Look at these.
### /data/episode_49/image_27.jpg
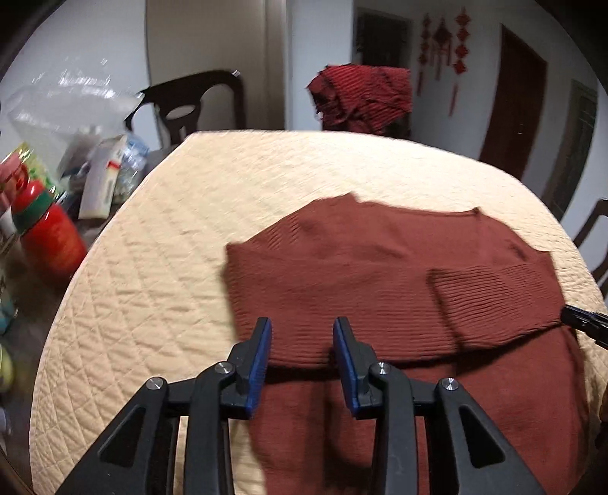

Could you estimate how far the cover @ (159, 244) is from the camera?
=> approximately 7.7 inches
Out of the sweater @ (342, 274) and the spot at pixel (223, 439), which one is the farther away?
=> the sweater @ (342, 274)
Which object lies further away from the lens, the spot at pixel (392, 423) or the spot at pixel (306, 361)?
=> the spot at pixel (306, 361)
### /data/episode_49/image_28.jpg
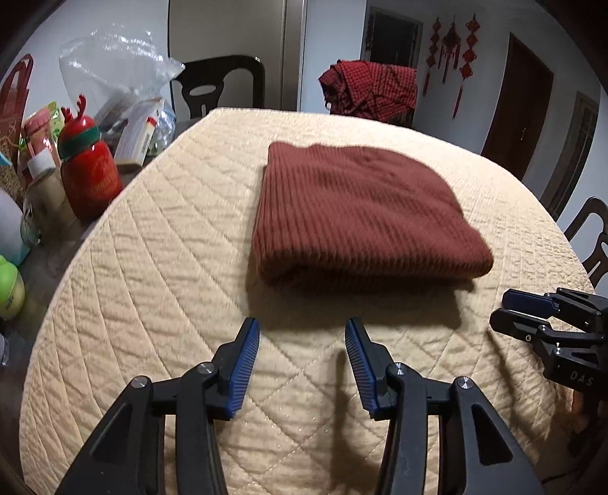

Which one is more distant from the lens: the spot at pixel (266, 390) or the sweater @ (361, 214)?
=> the sweater @ (361, 214)
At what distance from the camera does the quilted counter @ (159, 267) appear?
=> approximately 6.6 inches
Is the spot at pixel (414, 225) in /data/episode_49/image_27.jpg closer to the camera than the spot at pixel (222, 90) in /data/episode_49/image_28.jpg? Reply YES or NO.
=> YES
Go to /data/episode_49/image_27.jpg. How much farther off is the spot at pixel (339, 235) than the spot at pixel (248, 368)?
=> approximately 4.4 inches
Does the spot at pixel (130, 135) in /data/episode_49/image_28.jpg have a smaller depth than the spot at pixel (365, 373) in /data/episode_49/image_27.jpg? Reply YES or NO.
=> NO
